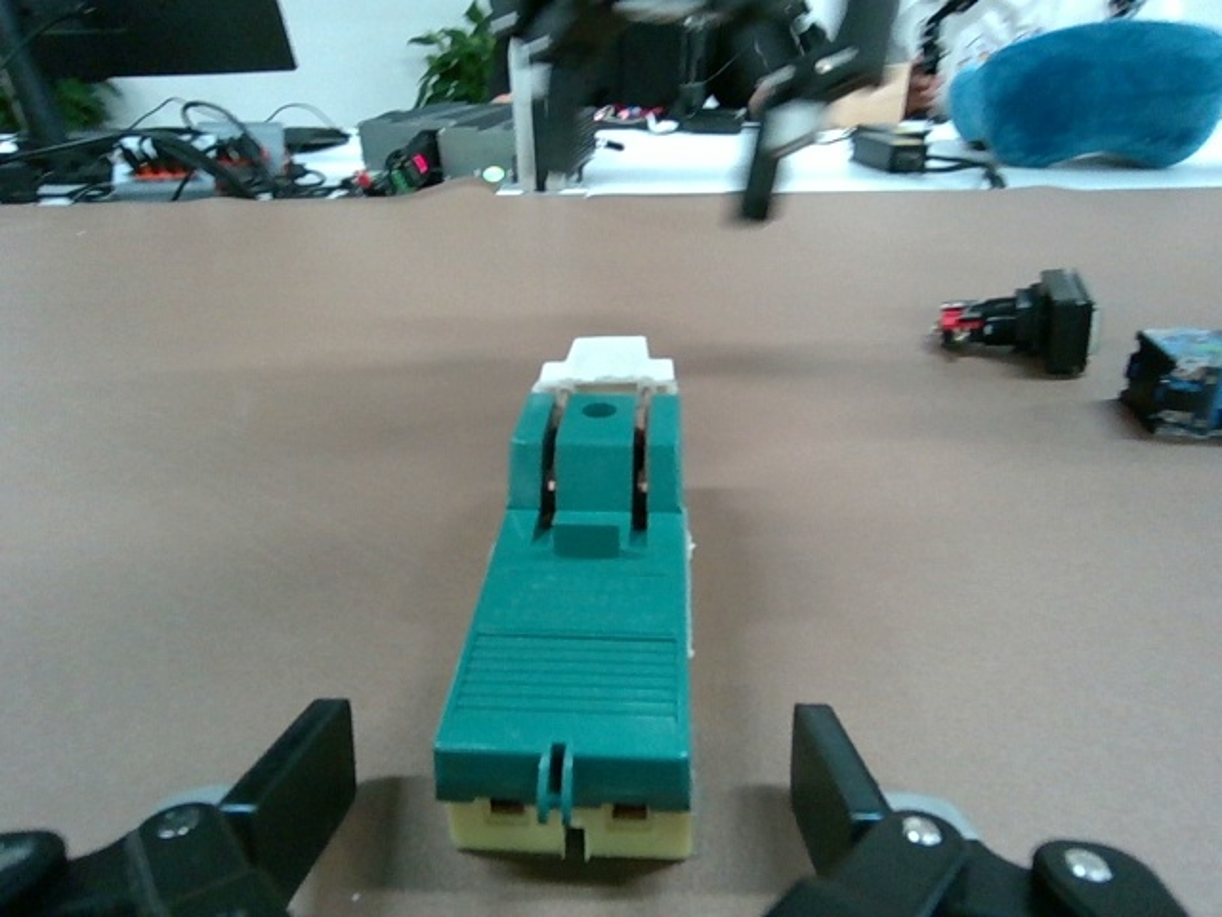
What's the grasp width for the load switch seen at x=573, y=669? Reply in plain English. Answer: About 0.043 m across.
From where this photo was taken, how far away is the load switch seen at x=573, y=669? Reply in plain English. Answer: Looks like 0.136 m.
